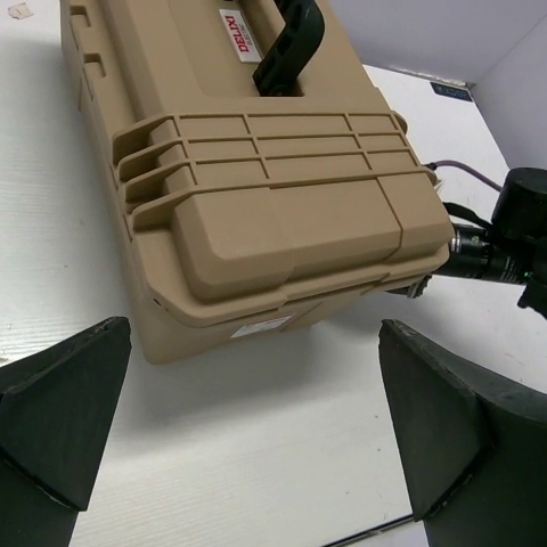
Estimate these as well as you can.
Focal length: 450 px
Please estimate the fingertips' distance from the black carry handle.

The fingertips are 0.235 m from the black carry handle.

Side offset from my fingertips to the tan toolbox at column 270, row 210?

From here, 0.006 m to the right.

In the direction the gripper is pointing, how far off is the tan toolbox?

Around 0.122 m to go.

